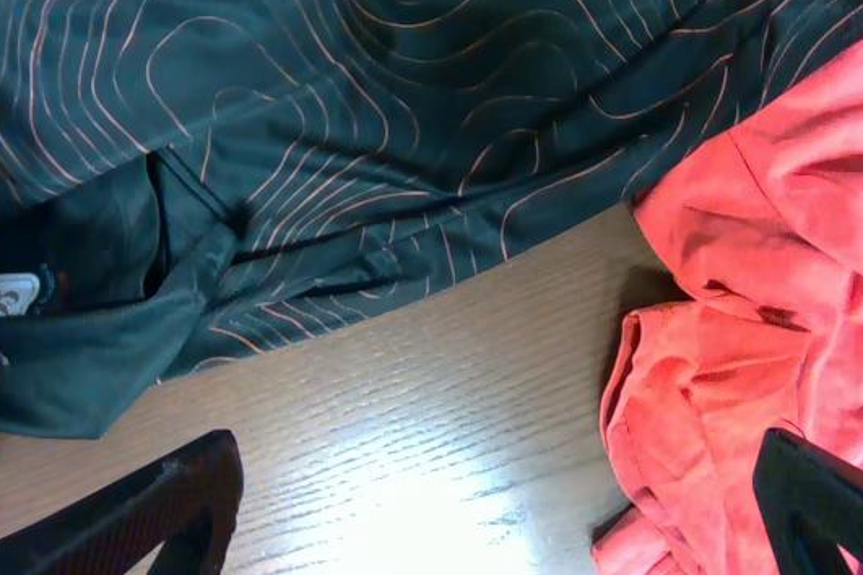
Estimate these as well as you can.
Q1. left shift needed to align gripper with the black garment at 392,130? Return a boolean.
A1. True

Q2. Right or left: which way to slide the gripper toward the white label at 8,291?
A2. Left.

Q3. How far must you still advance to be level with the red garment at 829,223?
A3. 17.3 cm.

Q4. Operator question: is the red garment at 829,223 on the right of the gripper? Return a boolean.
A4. True

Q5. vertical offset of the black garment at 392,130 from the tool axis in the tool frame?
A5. Up 3.0 cm.

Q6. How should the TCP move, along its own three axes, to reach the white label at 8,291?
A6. Left 23.5 cm / down 3.9 cm / forward 15.3 cm.

